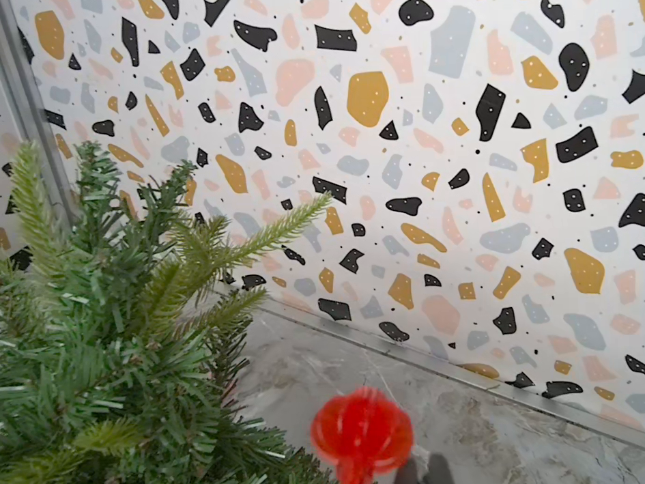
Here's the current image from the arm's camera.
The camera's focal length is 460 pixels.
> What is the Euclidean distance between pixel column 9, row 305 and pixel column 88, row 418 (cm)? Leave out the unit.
8.8
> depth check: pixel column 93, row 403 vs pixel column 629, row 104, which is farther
pixel column 629, row 104
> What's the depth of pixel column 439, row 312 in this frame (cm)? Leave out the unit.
63.7
